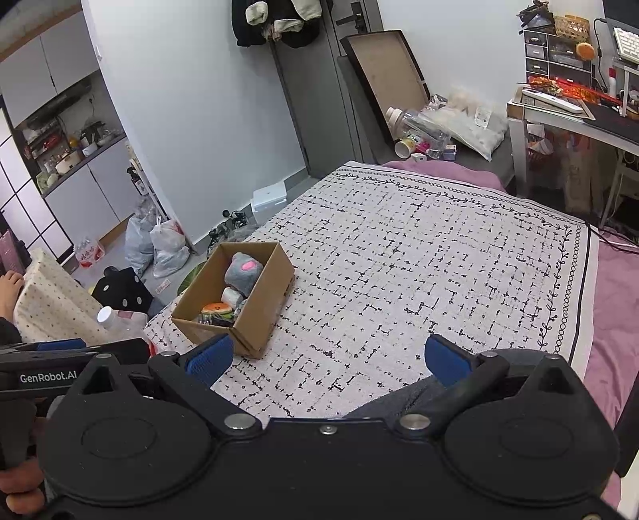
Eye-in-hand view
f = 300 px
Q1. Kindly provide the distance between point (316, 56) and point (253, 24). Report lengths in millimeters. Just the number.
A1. 390

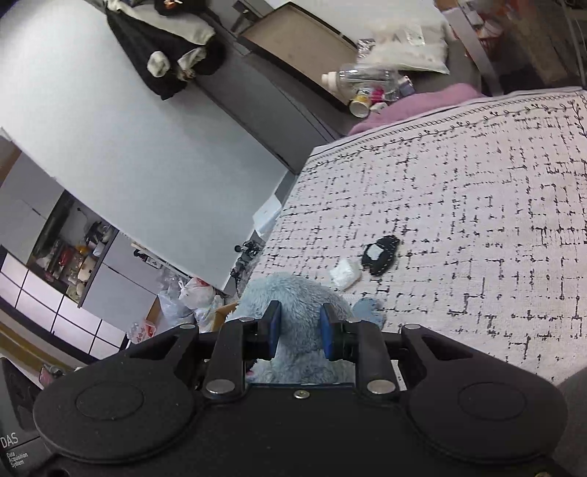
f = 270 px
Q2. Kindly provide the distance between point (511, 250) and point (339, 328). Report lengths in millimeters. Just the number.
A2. 272

